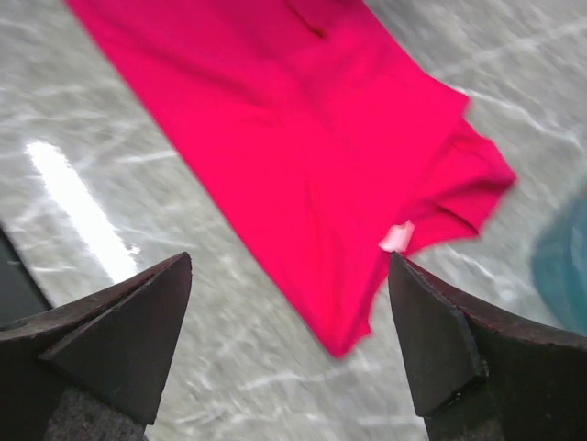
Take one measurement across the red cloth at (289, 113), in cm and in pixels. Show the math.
Physical size ≈ 24.6 cm
Endpoints: (200, 181), (392, 37)
Size in pixels = √((392 - 200)² + (181 - 37)²) = 240 px
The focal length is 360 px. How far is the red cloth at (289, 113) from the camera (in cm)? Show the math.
Distance from the camera = focal length × physical size / size in pixels = 360 × 24.6 / 240 = 36.9 cm
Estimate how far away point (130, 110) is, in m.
0.334
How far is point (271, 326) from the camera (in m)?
0.310
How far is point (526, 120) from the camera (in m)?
0.383
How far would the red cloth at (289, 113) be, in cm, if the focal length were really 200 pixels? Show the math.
Distance from the camera = focal length × physical size / size in pixels = 200 × 24.6 / 240 = 20.5 cm
